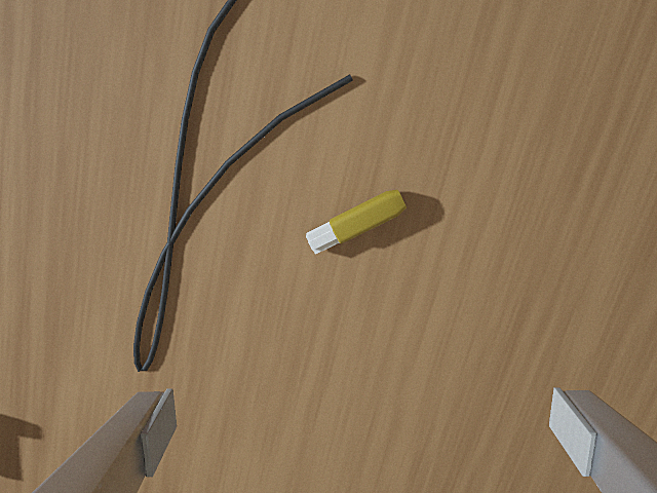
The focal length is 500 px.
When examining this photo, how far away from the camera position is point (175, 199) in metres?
0.275

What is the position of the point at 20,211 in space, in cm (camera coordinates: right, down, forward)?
(-17.4, -2.0, 28.2)

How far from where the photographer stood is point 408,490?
0.331m

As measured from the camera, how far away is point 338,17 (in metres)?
0.252

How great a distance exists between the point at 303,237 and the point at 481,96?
12.2 centimetres

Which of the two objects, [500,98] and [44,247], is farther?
[44,247]

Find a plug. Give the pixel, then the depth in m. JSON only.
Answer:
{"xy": [357, 221], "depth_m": 0.268}

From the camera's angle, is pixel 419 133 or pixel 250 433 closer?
pixel 419 133

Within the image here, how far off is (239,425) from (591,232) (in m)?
0.241

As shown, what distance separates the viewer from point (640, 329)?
297 millimetres

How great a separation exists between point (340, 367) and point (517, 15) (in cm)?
21.6

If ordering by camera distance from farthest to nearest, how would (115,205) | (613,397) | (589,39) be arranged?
1. (613,397)
2. (115,205)
3. (589,39)

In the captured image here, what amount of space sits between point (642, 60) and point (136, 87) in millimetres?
261

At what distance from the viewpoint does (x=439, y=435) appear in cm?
31.9

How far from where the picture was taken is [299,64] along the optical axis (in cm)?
25.8

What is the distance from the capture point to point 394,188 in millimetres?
276

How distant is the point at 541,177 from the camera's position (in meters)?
0.273

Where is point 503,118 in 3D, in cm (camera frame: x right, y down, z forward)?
(9.2, -6.7, 26.5)
